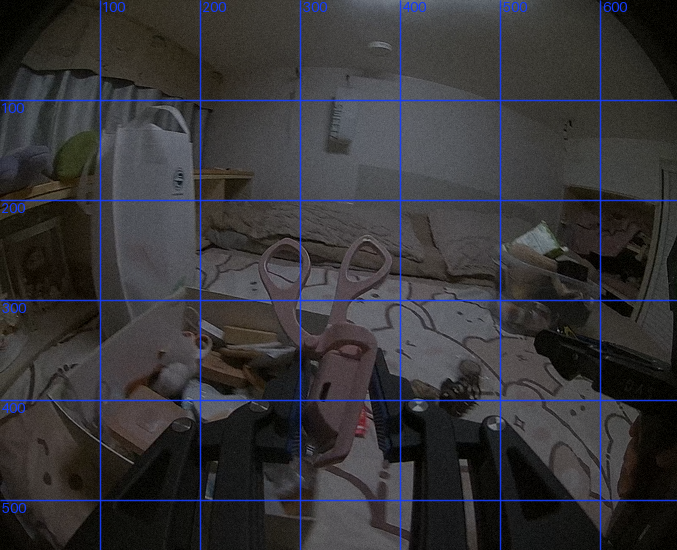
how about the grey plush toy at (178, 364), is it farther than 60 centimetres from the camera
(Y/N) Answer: N
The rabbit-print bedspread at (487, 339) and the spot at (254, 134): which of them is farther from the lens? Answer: The spot at (254, 134)
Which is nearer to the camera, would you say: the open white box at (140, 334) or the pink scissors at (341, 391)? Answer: The pink scissors
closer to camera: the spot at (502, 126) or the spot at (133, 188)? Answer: The spot at (133, 188)
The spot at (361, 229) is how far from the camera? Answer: 101.0 centimetres
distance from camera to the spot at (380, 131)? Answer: 115.0 centimetres
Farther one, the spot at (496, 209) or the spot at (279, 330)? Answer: The spot at (496, 209)
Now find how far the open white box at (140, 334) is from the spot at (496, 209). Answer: 163.9 centimetres
